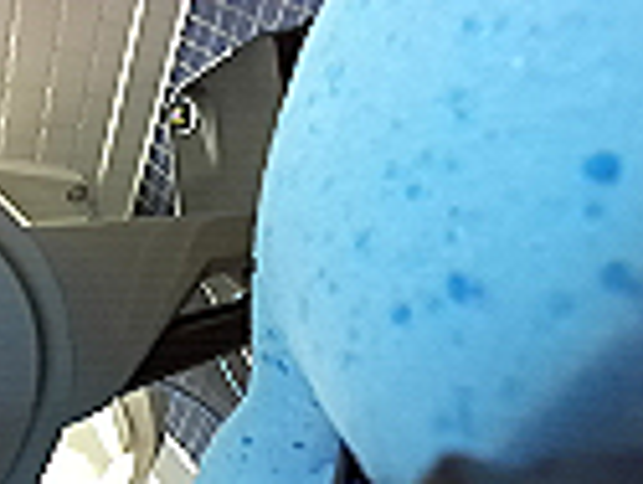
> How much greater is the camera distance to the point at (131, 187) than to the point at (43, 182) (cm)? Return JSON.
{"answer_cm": 18.7}
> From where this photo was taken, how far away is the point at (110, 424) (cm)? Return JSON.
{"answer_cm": 63.7}
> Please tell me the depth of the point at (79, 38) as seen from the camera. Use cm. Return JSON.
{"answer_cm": 86.6}
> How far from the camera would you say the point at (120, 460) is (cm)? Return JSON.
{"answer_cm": 64.9}
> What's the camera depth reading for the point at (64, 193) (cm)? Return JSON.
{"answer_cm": 95.1}
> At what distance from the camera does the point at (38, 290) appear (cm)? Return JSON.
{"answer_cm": 13.5}
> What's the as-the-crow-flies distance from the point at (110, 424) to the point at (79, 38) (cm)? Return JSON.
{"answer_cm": 71.9}
